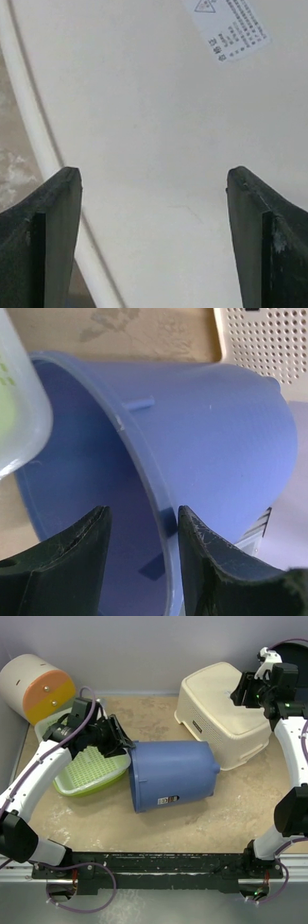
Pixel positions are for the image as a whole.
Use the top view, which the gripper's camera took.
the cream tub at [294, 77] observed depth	23.4 cm.
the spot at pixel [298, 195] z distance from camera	22.6 cm.
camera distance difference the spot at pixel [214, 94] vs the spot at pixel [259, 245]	13.9 cm.
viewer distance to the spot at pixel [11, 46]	27.1 cm.
